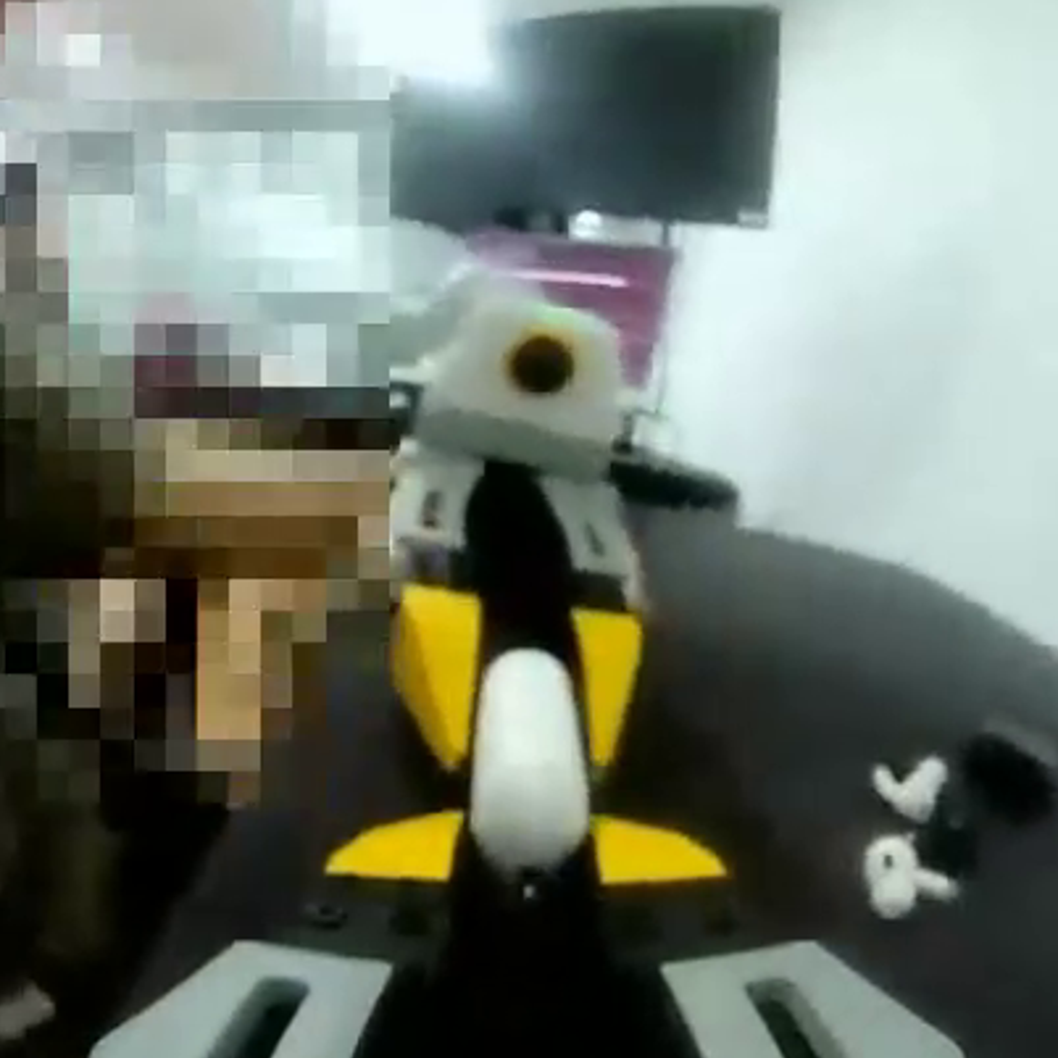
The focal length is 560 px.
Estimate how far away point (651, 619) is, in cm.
29.7
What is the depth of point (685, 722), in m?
0.194
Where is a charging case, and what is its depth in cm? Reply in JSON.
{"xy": [527, 767], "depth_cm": 10.5}
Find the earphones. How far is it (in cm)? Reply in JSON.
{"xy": [893, 875], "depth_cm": 10.5}
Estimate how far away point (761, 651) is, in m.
0.280
